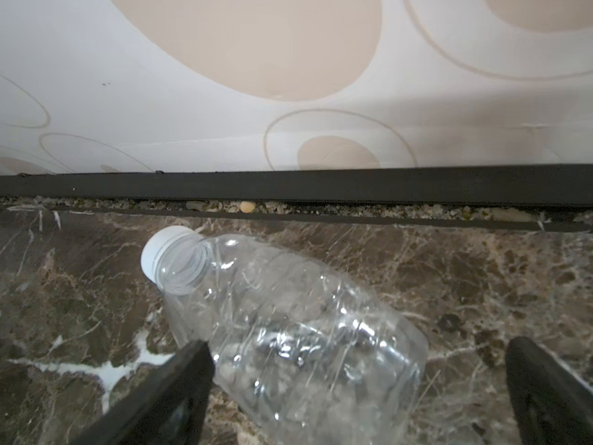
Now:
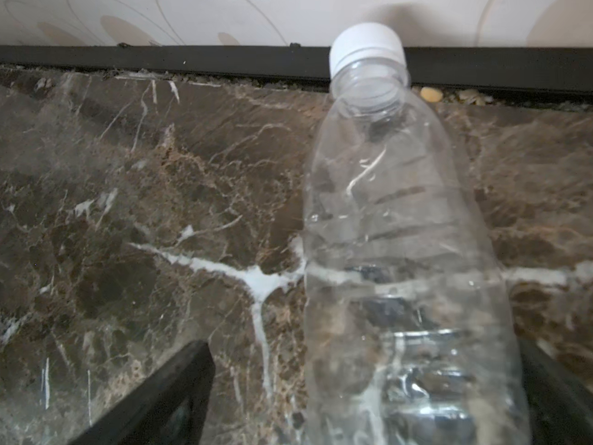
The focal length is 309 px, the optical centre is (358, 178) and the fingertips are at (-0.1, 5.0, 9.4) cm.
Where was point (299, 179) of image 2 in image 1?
[144, 285]
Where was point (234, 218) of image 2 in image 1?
[95, 324]
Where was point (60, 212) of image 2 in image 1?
out of view
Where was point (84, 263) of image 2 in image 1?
out of view
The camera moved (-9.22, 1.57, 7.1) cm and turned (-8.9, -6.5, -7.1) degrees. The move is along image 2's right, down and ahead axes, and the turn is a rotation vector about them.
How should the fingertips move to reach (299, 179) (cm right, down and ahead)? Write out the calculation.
In image 1: (144, 285)
Lens distortion: small
Corrected for the turn = (144, 285) rotated by (8.9, 6.5, 7.1) degrees = (191, 206)
Disparity in x = 191 - 299 = -108 px
Pixels from centre = 191 - 358 = -167 px
Depth = (focal length * move right - pixels from centre * move ahead) / disparity = (309 * (-9.22) - (-167) * 7.1) / (-108) = (-2848.98 - (-1185.7)) / (-108) = -1663.28 / (-108) = 15.4 cm
Right of the camera = (x - centre x) * depth / focal length = (299 - 358) * 15.4 / 309 = -2.9 cm
Down from the camera = (y - centre y) * depth / focal length = (179 - 178) * 15.4 / 309 = 0.0 cm
From the fingertips = (right, down, depth) - fingertips = (-2.9, 0.0, 15.4) - (-0.1, 5.0, 9.4) = (-2.8, -5.0, 6.0) cm
Would closing now pinch that exact spot? no
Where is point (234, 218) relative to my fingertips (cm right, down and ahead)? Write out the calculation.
In image 1: (95, 324)
Lens distortion: small
Corrected for the turn = (95, 324) rotated by (8.9, 6.5, 7.1) degrees = (150, 233)
Disparity in x = 150 - 234 = -84 px
Pixels from centre = 150 - 358 = -208 px
Depth = (focal length * move right - pixels from centre * move ahead) / disparity = (309 * (-9.22) - (-208) * 7.1) / (-84) = (-2848.98 - (-1476.8)) / (-84) = -1372.18 / (-84) = 16.3 cm
Right of the camera = (x - centre x) * depth / focal length = (234 - 358) * 16.3 / 309 = -6.5 cm
Down from the camera = (y - centre y) * depth / focal length = (218 - 178) * 16.3 / 309 = 2.1 cm
From the fingertips = (right, down, depth) - fingertips = (-6.5, 2.1, 16.3) - (-0.1, 5.0, 9.4) = (-6.4, -2.9, 6.9) cm
Would closing now pinch that exact spot? no
